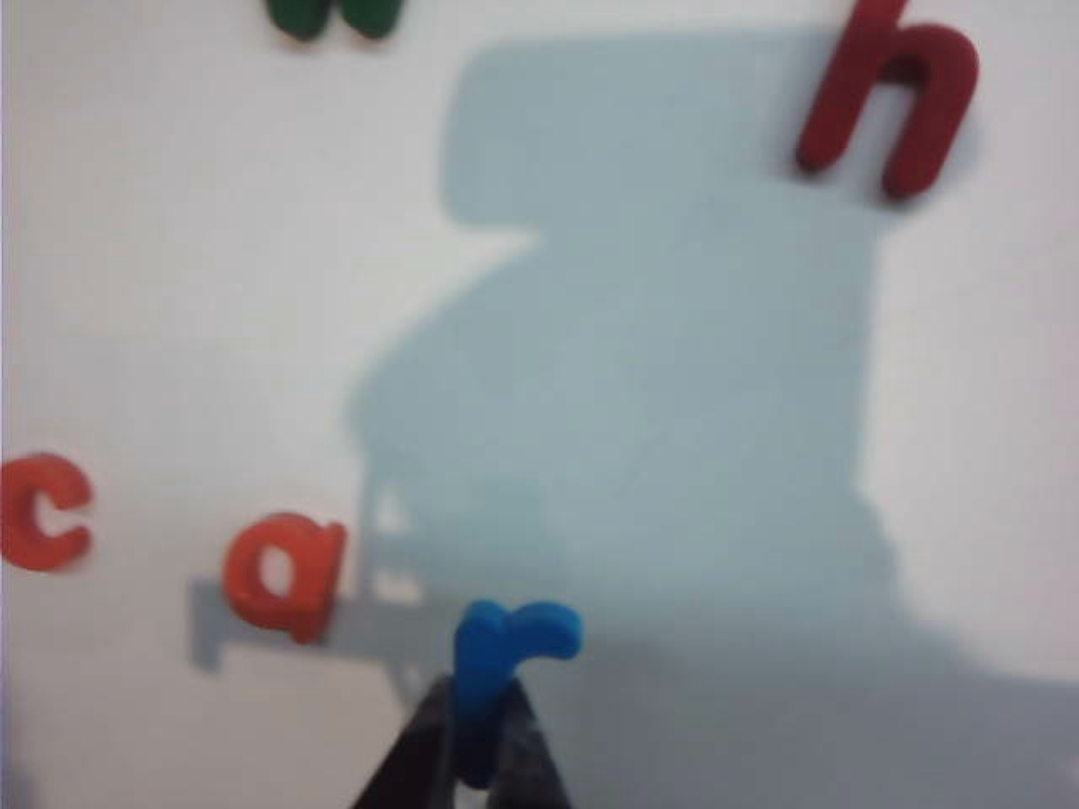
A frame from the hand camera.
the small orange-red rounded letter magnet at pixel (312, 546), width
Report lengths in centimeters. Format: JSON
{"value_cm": 2.2}
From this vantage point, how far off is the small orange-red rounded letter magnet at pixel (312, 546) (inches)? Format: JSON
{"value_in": 5.7}
